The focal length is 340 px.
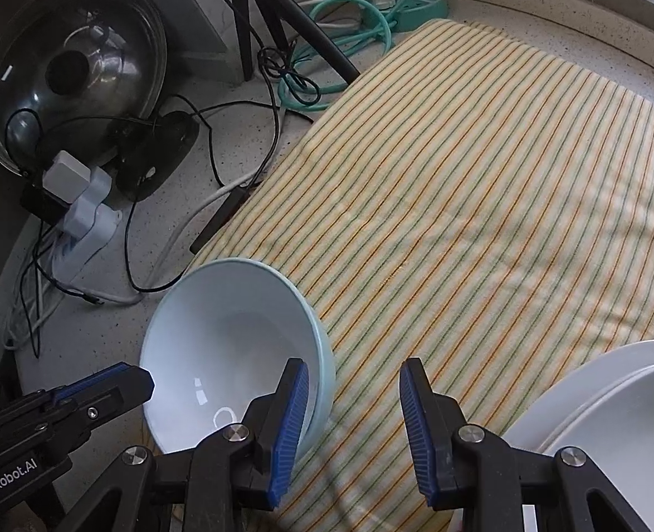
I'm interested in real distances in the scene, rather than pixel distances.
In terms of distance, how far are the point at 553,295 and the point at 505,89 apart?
16.8cm

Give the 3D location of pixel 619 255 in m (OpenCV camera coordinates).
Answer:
(0.168, -0.008, 0.146)

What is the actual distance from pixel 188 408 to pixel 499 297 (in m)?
0.176

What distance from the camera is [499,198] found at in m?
0.185

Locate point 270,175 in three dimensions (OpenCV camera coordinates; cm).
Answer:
(-4.3, -6.8, 25.3)

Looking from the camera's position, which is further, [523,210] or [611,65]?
[611,65]

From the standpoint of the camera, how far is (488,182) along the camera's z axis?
19.2 centimetres

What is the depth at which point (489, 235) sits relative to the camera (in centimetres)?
18.1

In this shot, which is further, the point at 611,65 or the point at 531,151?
the point at 611,65

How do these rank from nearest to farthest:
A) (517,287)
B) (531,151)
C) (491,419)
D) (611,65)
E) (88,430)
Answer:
1. (88,430)
2. (491,419)
3. (517,287)
4. (531,151)
5. (611,65)

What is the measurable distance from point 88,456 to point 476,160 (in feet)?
1.452

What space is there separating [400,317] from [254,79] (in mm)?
362

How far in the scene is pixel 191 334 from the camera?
0.560ft

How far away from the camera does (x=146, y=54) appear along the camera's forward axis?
1.272ft

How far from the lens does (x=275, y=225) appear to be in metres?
0.235

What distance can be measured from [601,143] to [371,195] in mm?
174

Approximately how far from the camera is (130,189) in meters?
0.360

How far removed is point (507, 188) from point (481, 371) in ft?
0.363

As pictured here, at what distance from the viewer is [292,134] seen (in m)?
0.314

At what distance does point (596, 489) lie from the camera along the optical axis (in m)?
0.045

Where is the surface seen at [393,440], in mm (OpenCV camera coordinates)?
(33, 89, 158)

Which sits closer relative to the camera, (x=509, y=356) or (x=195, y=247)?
(x=509, y=356)

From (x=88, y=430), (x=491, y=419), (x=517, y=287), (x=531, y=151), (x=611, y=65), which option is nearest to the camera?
(x=88, y=430)
